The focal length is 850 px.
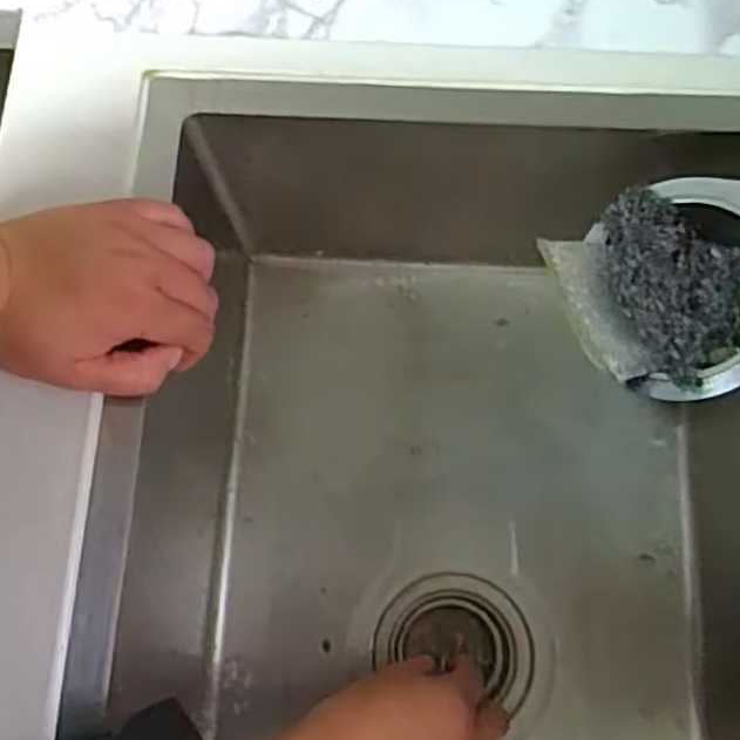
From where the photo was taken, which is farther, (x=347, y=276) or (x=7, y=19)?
(x=347, y=276)

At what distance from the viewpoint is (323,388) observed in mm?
646

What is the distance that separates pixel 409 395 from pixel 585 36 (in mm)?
280

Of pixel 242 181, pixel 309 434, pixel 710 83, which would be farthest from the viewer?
pixel 309 434

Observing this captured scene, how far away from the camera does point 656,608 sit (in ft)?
1.94

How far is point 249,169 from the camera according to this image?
54.6 centimetres

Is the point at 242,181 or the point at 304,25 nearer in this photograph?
the point at 304,25

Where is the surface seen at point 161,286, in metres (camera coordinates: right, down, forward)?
(-0.107, -0.043, 0.433)

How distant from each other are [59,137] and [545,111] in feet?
0.92

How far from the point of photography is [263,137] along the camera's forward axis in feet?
1.67

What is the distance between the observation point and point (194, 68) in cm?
49.6

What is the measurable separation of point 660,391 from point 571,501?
0.15 meters

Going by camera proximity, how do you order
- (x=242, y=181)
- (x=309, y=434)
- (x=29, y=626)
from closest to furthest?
1. (x=29, y=626)
2. (x=242, y=181)
3. (x=309, y=434)

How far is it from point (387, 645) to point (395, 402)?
0.574 ft

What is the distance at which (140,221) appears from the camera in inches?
17.60

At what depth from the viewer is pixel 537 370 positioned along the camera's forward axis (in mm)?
639

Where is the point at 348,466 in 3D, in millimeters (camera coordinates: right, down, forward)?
(-16, 71, 630)

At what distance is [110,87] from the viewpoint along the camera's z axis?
1.614 feet

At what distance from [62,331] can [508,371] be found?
13.46 inches

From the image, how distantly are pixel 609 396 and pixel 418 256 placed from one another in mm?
177

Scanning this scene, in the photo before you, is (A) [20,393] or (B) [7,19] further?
(B) [7,19]

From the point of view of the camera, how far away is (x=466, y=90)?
19.22 inches

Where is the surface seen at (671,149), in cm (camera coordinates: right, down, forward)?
(17.5, -12.8, 49.1)
